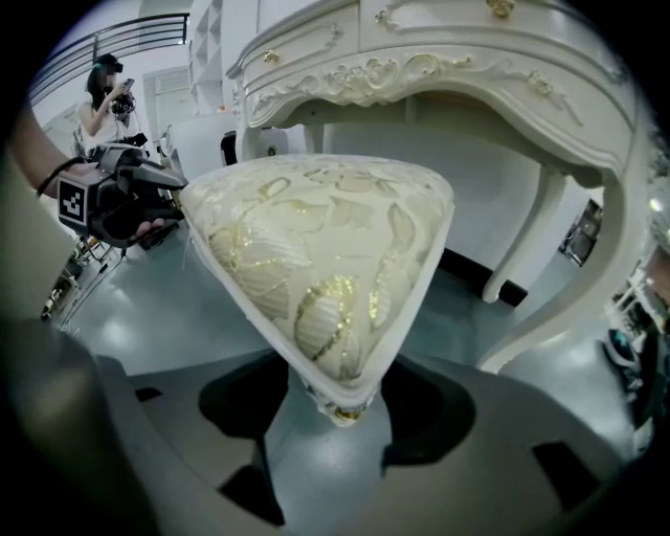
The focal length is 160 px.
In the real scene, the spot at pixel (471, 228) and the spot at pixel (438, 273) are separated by 0.241 m, point to point.
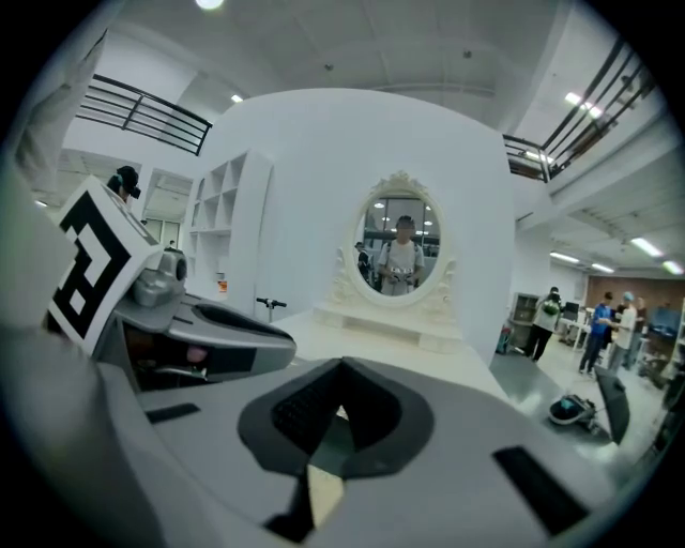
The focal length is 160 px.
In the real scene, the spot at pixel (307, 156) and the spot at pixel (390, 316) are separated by 1.205 m, point to point.
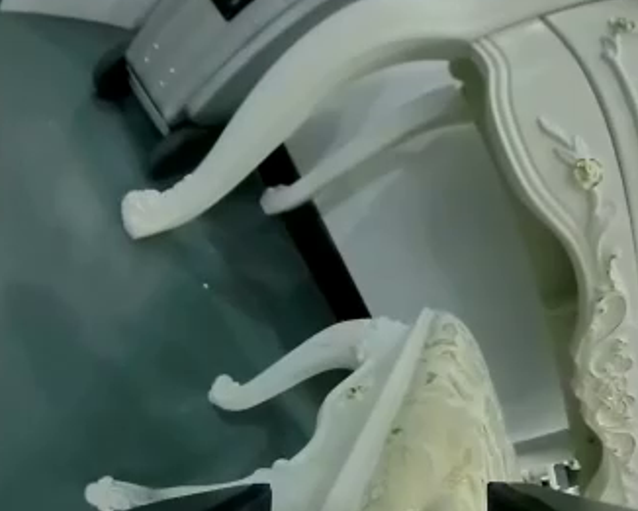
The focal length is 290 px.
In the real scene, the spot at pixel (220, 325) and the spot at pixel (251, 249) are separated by 0.213 m, point to point.
